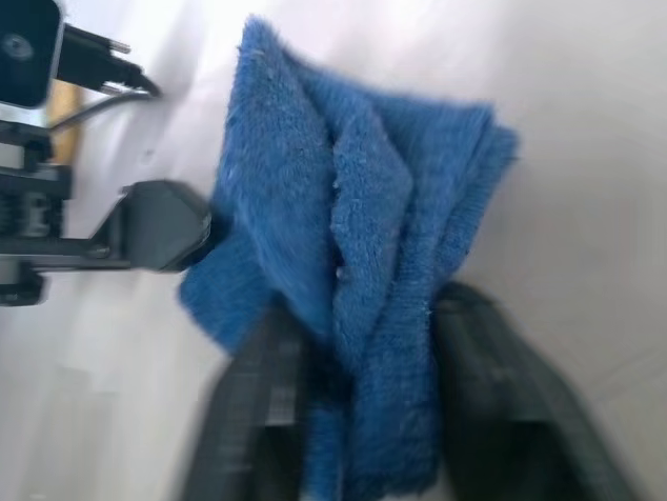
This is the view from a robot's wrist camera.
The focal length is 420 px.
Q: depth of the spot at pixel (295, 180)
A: 7.8 centimeters
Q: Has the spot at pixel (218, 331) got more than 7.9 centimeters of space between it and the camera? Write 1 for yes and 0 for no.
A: 1
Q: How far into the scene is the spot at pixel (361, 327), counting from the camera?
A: 7.2 centimeters
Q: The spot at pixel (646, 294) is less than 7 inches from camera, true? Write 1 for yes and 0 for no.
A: 1
